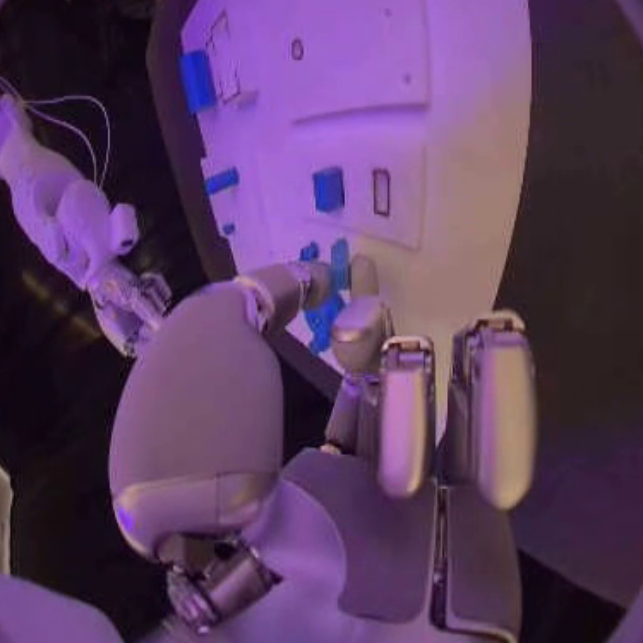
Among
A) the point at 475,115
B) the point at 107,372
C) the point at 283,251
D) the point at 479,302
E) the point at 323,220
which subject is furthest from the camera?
the point at 107,372

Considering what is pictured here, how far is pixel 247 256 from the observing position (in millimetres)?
343

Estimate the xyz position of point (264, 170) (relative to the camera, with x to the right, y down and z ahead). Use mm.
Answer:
(-56, -120, 208)

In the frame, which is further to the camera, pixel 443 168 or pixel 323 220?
pixel 323 220

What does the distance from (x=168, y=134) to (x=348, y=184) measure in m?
0.51

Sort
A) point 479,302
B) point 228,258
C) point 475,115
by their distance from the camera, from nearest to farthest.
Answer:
point 475,115 < point 479,302 < point 228,258

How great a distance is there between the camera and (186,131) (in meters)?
0.31

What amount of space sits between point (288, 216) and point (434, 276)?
145 millimetres

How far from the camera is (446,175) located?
0.349 ft

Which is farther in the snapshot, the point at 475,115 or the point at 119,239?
the point at 119,239

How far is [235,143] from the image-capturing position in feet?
0.72

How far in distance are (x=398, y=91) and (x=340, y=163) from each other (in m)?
0.06

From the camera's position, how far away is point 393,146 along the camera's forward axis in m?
0.12

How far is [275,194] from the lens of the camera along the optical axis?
0.711 feet

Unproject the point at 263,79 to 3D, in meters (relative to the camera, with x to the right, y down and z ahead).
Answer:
(-0.049, -0.166, 0.153)

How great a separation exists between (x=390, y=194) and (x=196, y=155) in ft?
1.18

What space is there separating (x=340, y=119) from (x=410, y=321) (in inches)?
5.05

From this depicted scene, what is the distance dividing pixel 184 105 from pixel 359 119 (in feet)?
1.14

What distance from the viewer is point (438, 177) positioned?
0.361ft

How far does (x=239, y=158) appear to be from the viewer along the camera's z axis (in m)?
0.23

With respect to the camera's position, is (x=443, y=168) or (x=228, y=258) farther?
(x=228, y=258)

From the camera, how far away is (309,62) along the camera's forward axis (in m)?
0.12

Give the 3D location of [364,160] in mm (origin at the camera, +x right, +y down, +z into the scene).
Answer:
(28, -82, 133)
